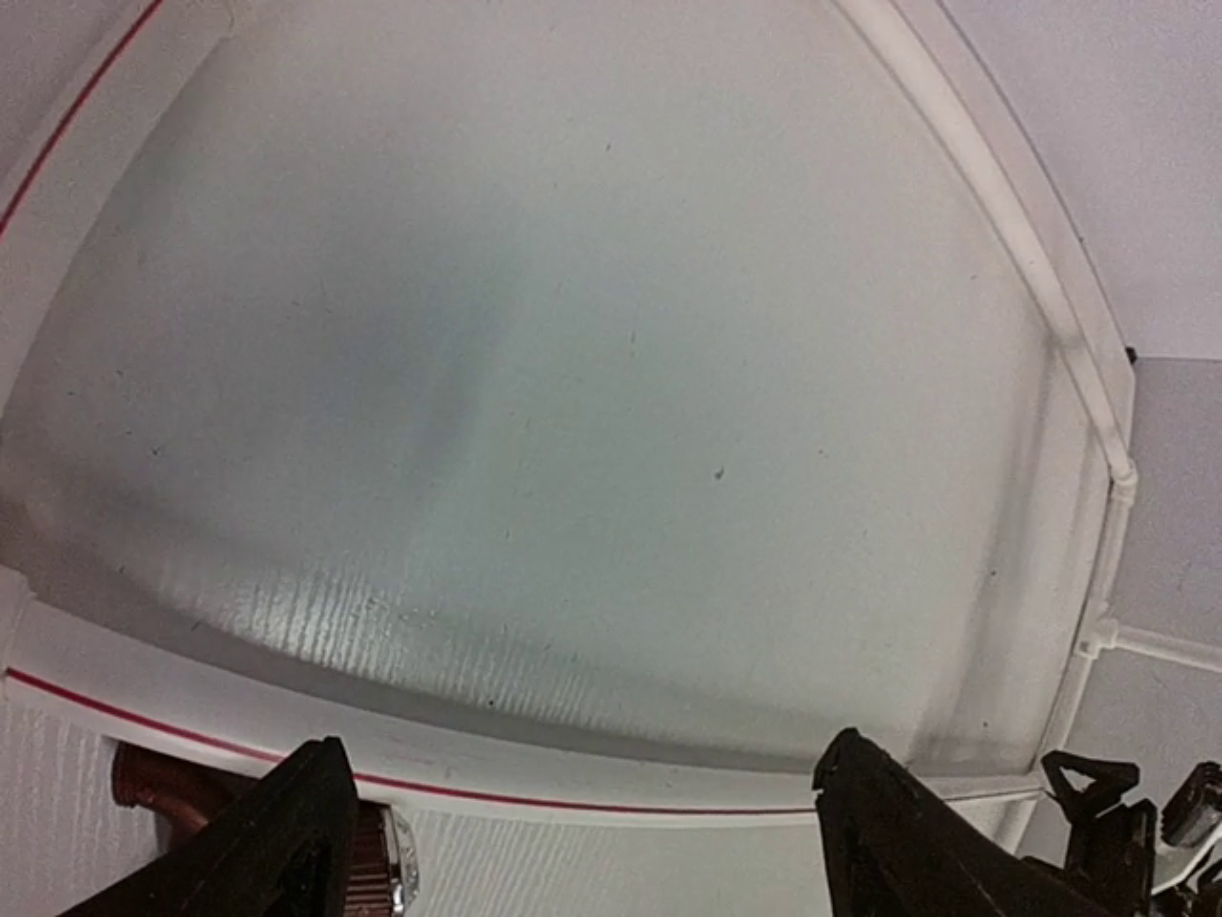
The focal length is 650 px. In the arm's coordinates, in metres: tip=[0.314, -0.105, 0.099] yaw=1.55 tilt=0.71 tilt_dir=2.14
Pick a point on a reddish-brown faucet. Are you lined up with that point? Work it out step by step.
Reddish-brown faucet: pixel (157, 788)
Spot straight below the gripper: (390, 606)
Offset right in the image ≈ -0.075 m
Offset up in the image ≈ -0.038 m
Image right, in the arm's axes = (cos(yaw), sin(yaw)) = (cos(1.55), sin(1.55)) = (0.021, 1.000)
Image up, in the arm's axes = (-sin(yaw), cos(yaw)) = (-1.000, 0.021)
Move = offset right * image right + offset up * image up = -0.075 * (0.021, 1.000) + (-0.038) * (-1.000, 0.021) = (0.036, -0.076) m
New position = tip + move = (0.314, -0.105) + (0.036, -0.076) = (0.350, -0.181) m
Length of the move = sqrt(0.036^2 + (-0.076)^2) = 0.084 m
Lined up (within 0.02 m)? 0.084 >= 0.02, so no
